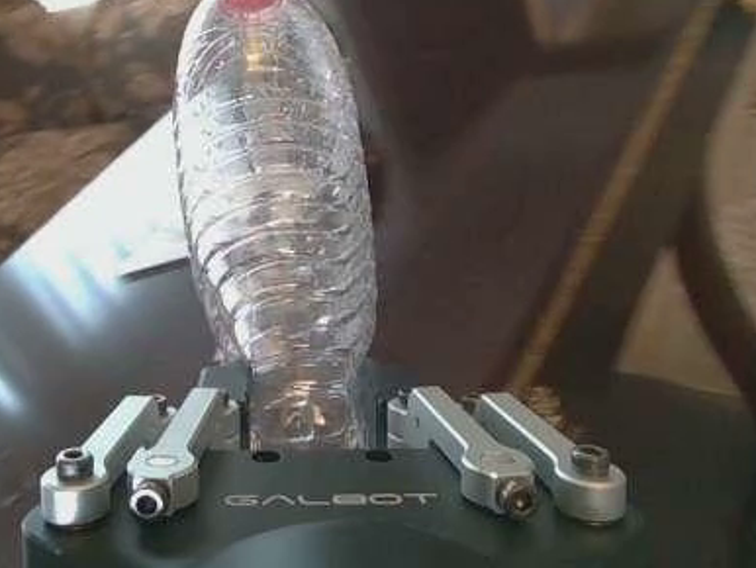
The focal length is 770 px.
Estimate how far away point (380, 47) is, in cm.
71.1
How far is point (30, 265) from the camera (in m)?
0.63
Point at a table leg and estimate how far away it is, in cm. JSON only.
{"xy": [729, 328], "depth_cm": 93.0}
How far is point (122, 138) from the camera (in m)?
1.61
